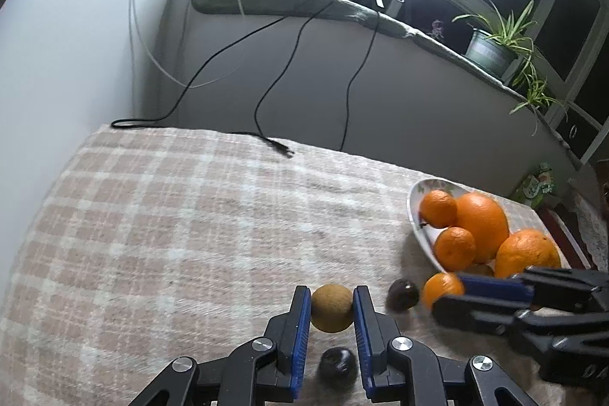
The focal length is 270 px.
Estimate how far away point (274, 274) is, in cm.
17.9
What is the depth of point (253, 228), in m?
0.199
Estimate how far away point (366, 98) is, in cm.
53.0
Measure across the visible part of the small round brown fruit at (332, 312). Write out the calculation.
Physical size ~ 2.4 cm
Edges: (332, 284), (332, 333)
Size in the image = 333 - 284 = 49 px
